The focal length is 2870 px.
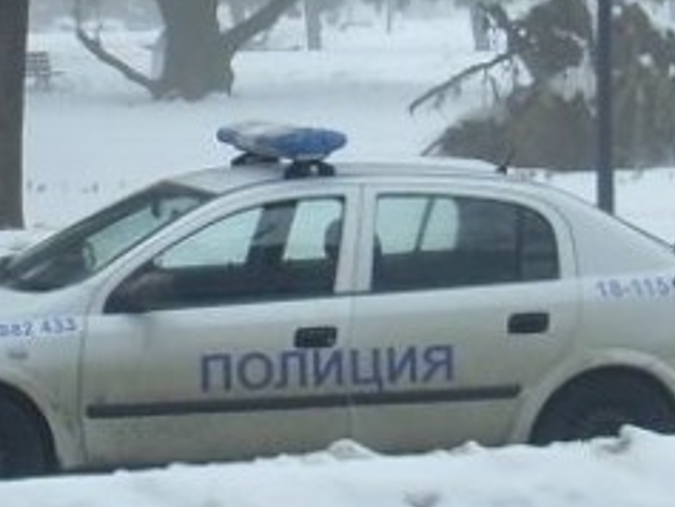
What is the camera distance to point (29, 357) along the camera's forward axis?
11.4 m

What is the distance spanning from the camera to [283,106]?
4977 cm

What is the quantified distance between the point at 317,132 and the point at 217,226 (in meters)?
0.79

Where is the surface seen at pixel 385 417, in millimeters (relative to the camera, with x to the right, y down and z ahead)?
(198, 669, 11715)

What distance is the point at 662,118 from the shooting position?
3415cm

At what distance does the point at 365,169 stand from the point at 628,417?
4.98 ft

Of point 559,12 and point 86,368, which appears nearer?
point 86,368

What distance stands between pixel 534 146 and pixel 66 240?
1977 cm

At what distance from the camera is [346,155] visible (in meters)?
35.1

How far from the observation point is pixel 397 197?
12.0m

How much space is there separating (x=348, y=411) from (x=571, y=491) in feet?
11.4

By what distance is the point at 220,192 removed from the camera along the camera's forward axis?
11.8 metres

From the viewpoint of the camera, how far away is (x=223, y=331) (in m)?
11.5

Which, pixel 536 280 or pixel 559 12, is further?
pixel 559 12

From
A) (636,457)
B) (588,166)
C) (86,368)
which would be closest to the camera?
(636,457)

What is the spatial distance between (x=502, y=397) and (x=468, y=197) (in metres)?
0.87

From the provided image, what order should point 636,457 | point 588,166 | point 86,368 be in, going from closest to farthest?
point 636,457, point 86,368, point 588,166

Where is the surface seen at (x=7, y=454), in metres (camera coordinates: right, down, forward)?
(-1.33, 0.81, 11.50)

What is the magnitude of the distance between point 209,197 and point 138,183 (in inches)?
801

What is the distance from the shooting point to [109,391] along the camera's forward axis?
1151 centimetres

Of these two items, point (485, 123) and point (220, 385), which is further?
point (485, 123)

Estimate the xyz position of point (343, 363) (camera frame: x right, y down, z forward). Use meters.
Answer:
(0.02, 0.44, 11.65)

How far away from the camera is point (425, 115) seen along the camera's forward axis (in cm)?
4607
